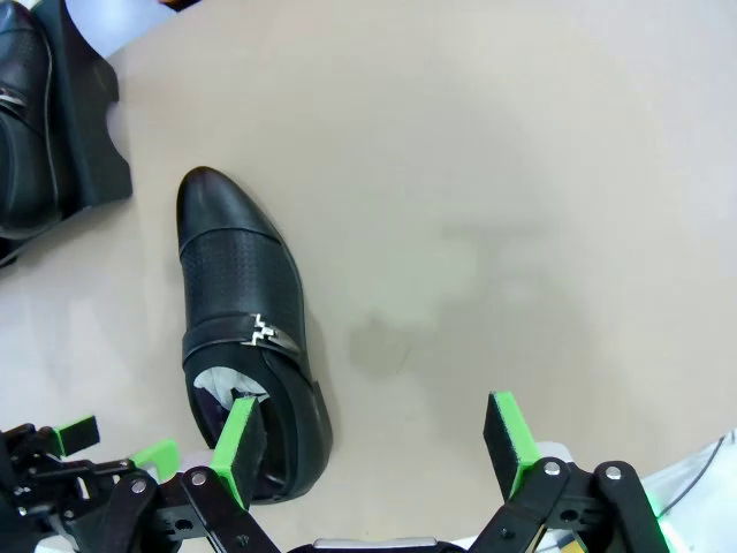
The distance from the camera to pixel (40, 392) is 0.397 metres.
Measured from the camera, pixel (473, 494) is 0.327 metres away.
Relative to the camera, pixel (652, 353) sits at a depth of 0.303 metres.
Judging by eye, pixel (521, 75) is 0.313 metres from the camera.
The camera depth at pixel (227, 214) is 0.311 metres.
The distance from the camera to pixel (371, 120) is 0.332 metres.
Measured from the camera, pixel (663, 93) is 0.292 metres away.
